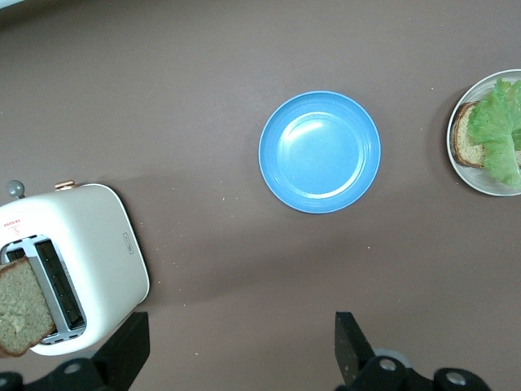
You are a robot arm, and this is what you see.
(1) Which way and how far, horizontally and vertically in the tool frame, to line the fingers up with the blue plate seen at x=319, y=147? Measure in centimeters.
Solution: Go 10.4 cm to the right and 11.7 cm up.
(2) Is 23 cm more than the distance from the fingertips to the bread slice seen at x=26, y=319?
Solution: no
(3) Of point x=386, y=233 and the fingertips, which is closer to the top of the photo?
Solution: Point x=386, y=233 is closer to the top edge than the fingertips.
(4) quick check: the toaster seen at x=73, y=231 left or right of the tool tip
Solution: The answer is left.
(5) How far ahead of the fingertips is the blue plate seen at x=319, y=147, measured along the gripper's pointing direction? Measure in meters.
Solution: About 0.379 m.
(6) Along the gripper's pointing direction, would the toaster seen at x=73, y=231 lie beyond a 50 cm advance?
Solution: no
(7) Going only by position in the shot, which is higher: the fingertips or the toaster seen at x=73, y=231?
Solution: The toaster seen at x=73, y=231 is higher in the shot.
